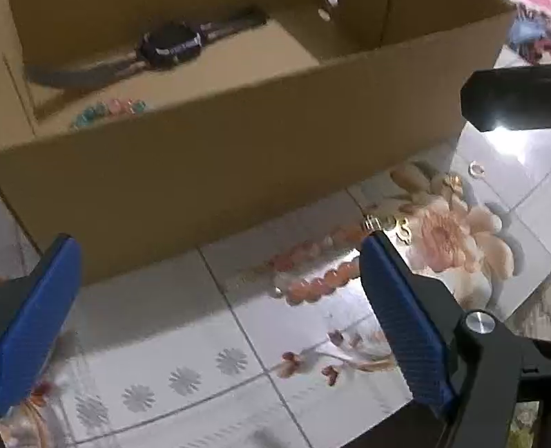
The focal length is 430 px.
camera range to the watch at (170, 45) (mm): 313
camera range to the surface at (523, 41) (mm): 367
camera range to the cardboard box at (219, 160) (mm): 181
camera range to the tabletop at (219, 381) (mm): 200
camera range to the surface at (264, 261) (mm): 239
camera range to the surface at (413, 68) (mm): 198
